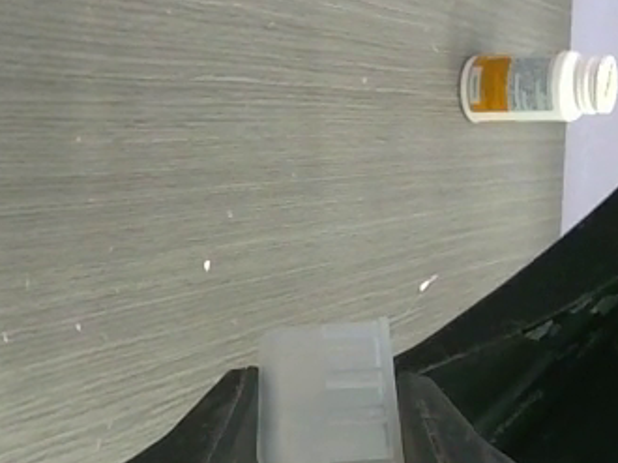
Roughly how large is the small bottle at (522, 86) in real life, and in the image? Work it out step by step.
True size: about 11.3 cm
Opposite edges: (459, 86), (617, 86)
Size in pixels = 617 - 459 = 158 px
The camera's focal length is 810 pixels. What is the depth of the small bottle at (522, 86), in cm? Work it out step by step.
Depth = focal length * true size / size in pixels = 810 * 11.3 / 158 = 57.9 cm
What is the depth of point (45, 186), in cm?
32.3
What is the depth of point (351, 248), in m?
0.511
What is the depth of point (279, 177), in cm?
44.5
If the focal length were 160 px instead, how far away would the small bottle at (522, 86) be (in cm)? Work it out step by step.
Depth = focal length * true size / size in pixels = 160 * 11.3 / 158 = 11.4 cm
